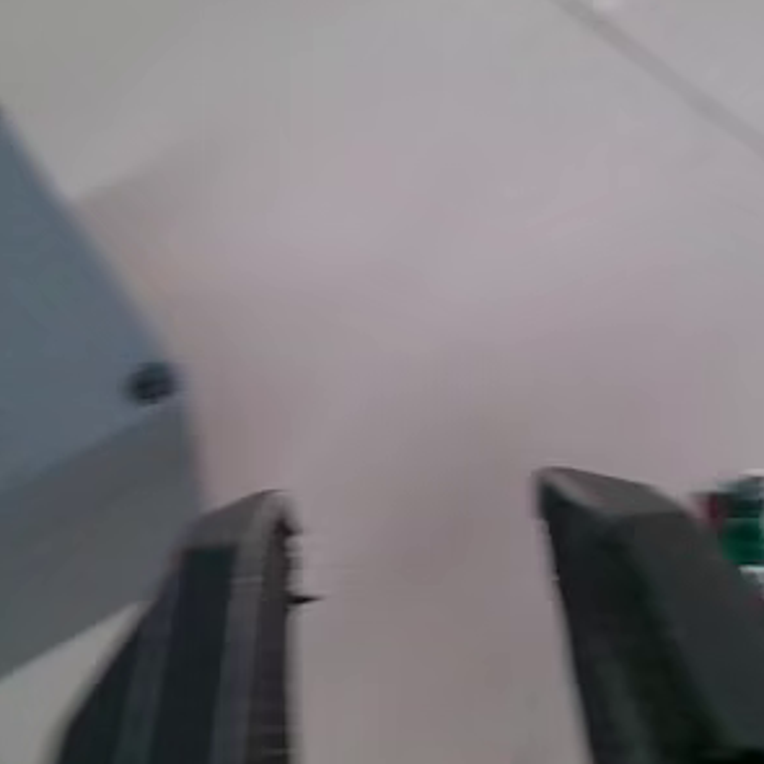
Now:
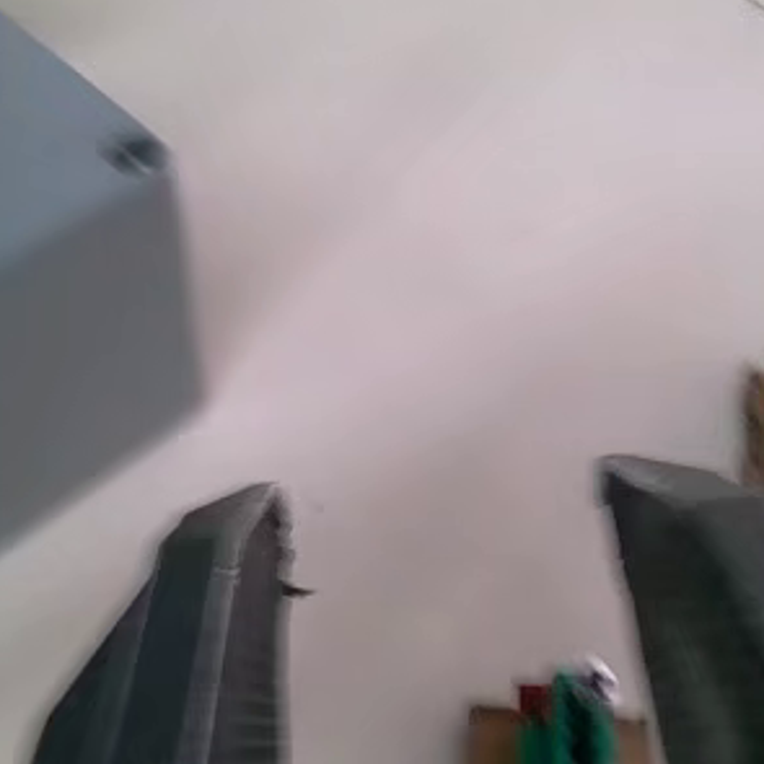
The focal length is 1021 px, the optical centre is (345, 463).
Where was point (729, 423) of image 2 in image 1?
hidden
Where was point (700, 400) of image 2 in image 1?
hidden
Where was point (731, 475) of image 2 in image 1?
hidden
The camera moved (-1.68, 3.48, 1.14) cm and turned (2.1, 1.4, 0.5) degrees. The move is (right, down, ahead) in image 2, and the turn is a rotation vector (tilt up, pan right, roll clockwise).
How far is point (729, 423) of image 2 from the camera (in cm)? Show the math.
Match in image 1: hidden, so can't triangulate
Estimated depth ≈ 18.7 cm
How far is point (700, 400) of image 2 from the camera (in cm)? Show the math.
Match in image 1: hidden, so can't triangulate
Estimated depth ≈ 19.0 cm
